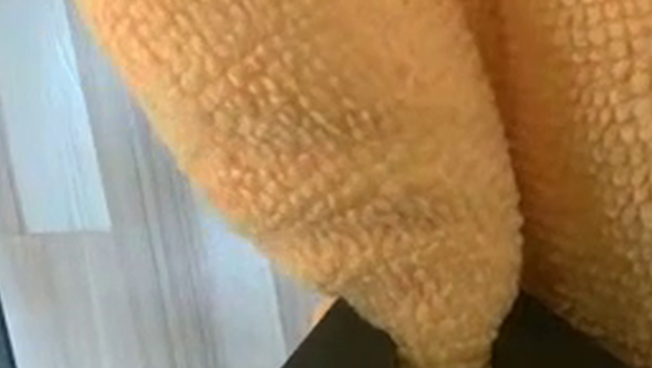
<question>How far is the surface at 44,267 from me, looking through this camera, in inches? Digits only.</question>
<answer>7.5</answer>
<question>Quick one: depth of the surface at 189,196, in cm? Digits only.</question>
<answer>15.3</answer>
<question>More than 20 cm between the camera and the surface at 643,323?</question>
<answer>No.</answer>
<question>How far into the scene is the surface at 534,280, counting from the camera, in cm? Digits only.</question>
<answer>9.1</answer>
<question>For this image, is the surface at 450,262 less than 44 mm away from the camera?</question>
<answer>No.</answer>
